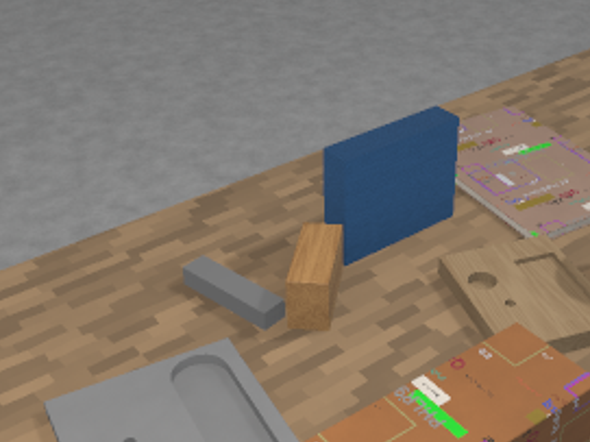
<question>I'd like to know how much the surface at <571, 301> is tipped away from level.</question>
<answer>1 degree.</answer>
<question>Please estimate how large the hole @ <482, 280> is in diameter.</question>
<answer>2.7 cm.</answer>
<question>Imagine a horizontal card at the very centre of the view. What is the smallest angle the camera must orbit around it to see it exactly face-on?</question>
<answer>57 degrees.</answer>
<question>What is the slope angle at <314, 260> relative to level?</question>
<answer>0 degrees.</answer>
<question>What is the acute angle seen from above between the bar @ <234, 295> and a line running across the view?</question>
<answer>43 degrees.</answer>
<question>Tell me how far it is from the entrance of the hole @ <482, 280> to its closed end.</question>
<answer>1.1 cm.</answer>
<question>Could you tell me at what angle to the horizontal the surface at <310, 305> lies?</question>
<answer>90 degrees.</answer>
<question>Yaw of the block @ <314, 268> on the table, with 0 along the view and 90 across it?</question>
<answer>11 degrees.</answer>
